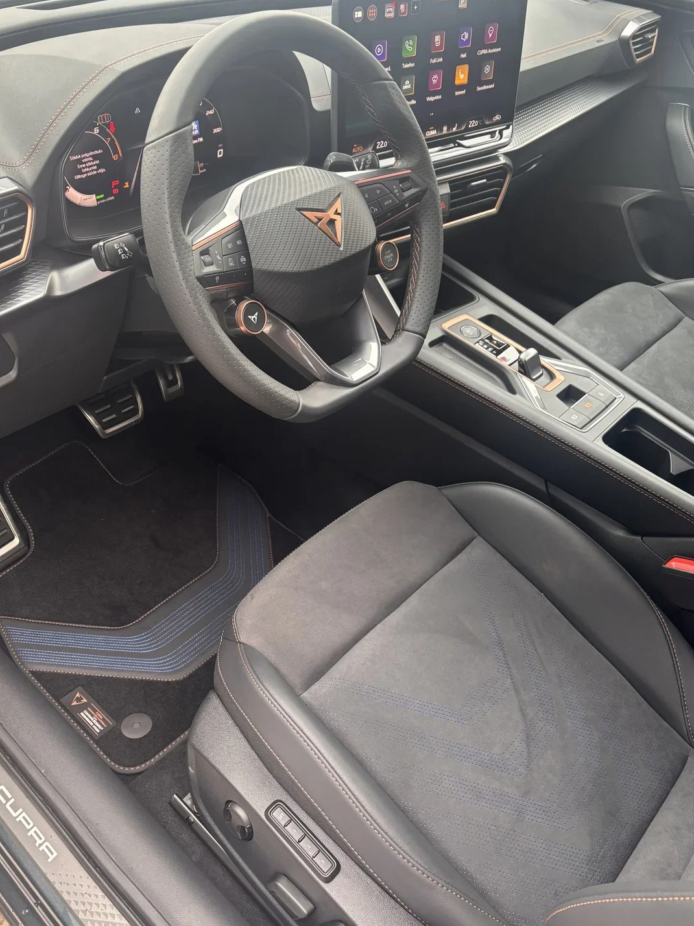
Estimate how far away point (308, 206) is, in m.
0.705
